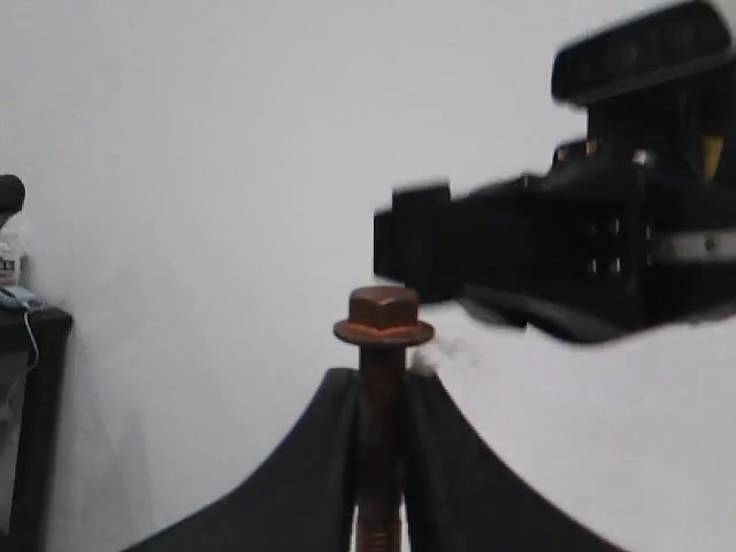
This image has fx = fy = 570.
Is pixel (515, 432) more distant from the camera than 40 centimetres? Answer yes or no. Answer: Yes
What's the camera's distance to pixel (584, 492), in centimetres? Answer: 48.0
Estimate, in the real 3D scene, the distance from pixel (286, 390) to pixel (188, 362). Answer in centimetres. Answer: 14.2
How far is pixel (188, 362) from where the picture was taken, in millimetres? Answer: 680
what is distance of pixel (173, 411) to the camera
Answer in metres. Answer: 0.692
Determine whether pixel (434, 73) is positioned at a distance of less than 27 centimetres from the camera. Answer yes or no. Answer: No
